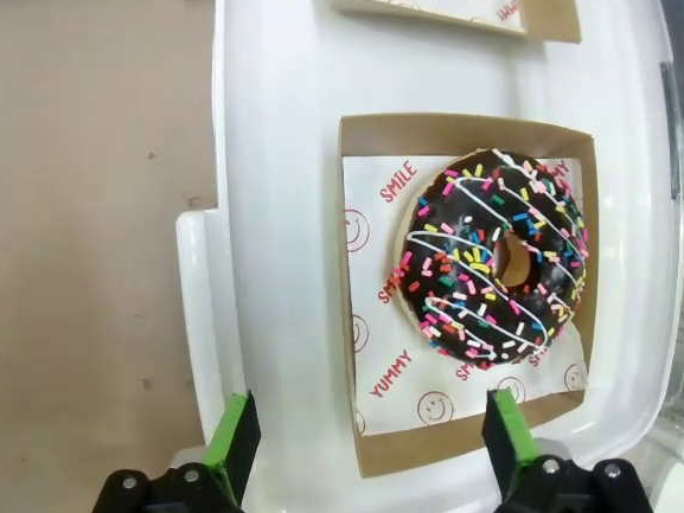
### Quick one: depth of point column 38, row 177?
Approx. 14.5 centimeters

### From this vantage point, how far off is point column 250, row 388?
Approx. 17.4 centimeters

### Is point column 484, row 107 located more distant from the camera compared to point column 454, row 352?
Yes

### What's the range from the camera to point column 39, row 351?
Approx. 15.1 centimeters

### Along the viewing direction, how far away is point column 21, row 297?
Approx. 14.7 centimeters

